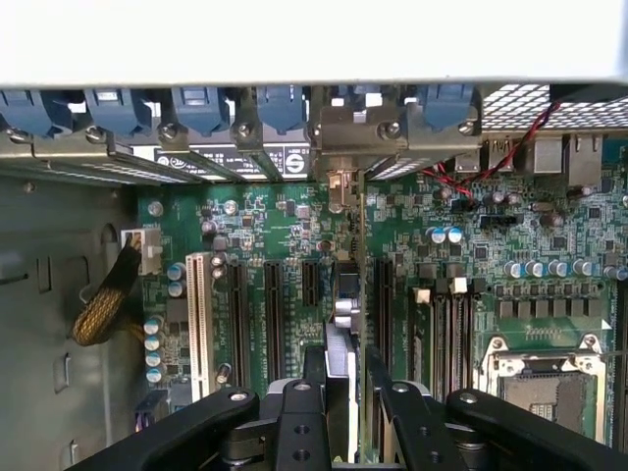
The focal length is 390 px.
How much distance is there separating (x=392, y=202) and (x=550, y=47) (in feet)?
0.500

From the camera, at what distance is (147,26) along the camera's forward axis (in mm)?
62

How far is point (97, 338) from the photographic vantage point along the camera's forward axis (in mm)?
157

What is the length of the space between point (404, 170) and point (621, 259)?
6.43 inches

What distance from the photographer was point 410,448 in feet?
0.249

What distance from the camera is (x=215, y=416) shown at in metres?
0.091

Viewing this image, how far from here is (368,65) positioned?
6.4 cm

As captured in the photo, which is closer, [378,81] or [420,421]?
[378,81]

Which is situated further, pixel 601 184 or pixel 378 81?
pixel 601 184

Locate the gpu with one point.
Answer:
(343,325)

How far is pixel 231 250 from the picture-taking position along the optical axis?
0.217m

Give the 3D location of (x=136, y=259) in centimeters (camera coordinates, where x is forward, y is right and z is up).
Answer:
(17.2, -7.9, -0.9)

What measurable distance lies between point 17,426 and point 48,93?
116 mm

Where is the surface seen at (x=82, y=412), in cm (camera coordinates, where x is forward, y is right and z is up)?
(17.1, -10.3, -7.7)

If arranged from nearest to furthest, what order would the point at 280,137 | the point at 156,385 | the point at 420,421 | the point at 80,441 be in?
the point at 420,421, the point at 280,137, the point at 80,441, the point at 156,385

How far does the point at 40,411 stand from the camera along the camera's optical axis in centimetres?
14.5

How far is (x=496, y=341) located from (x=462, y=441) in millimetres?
146

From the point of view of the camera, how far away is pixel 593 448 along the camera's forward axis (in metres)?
0.078
